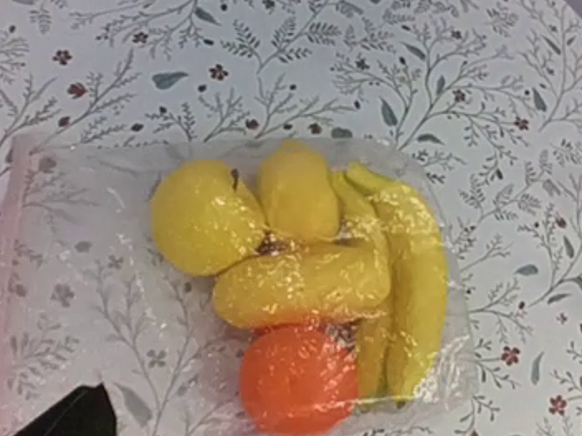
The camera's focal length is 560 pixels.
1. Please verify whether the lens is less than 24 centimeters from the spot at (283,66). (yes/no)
no
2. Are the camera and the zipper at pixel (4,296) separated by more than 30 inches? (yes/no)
no
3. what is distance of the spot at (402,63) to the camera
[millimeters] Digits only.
544
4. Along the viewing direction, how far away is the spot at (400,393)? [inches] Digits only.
13.6
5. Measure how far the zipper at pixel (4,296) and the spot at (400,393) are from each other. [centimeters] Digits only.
27.7
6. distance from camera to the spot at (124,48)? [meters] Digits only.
0.476
